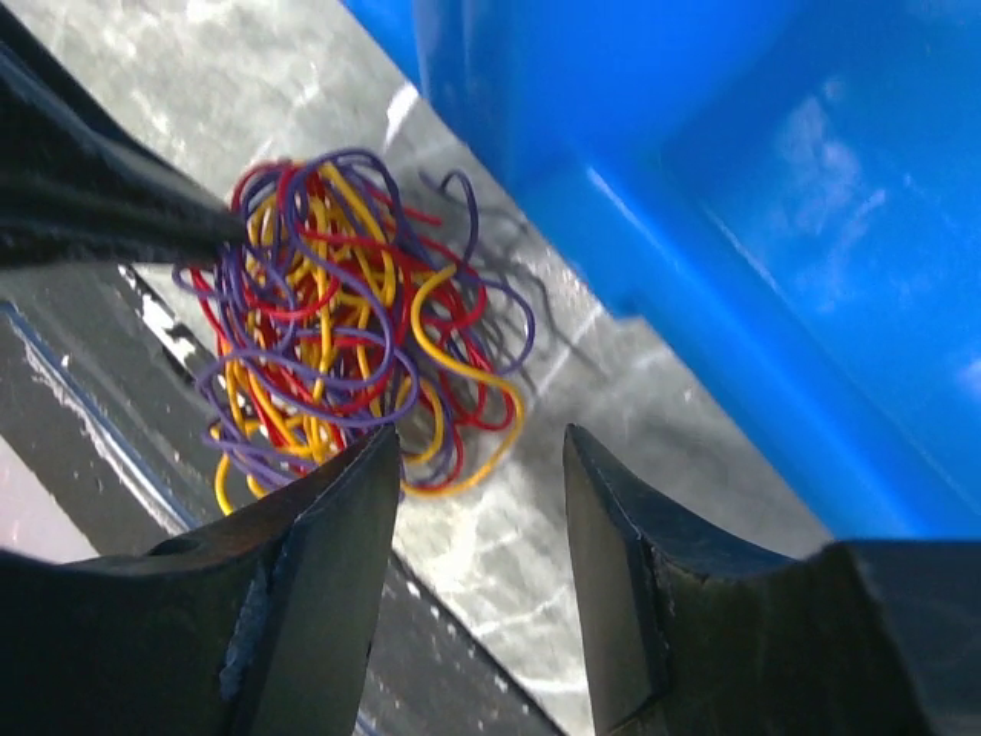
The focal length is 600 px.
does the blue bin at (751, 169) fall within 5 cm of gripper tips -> no
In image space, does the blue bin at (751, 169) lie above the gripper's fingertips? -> yes
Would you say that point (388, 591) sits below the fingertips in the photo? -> yes
